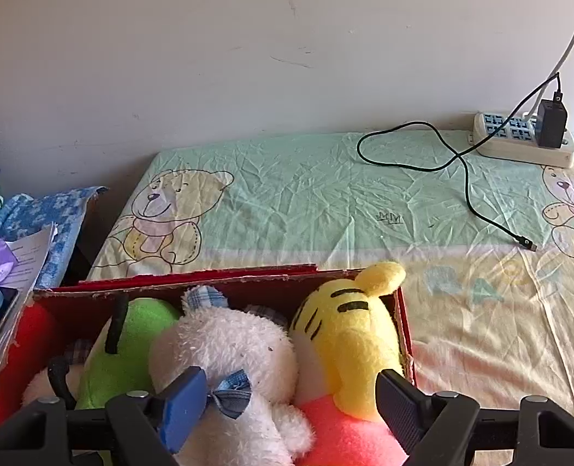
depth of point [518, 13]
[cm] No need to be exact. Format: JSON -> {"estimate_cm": 48}
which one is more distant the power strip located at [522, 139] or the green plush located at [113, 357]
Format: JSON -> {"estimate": "power strip"}
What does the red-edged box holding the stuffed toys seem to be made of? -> It seems to be made of cardboard.
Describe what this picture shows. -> A red-edged box of colourful stuffed toys sits in front of a pale green and cream sheet with cartoon bears, with a black cable and a white power strip lying behind it and black gripper parts at the bottom.
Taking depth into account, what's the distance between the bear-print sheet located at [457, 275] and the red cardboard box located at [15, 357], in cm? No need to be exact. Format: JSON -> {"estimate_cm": 43}
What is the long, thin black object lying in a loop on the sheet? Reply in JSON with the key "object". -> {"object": "cable"}
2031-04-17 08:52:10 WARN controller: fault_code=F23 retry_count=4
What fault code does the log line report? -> F23
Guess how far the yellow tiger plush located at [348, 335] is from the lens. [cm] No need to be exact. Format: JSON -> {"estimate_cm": 19}
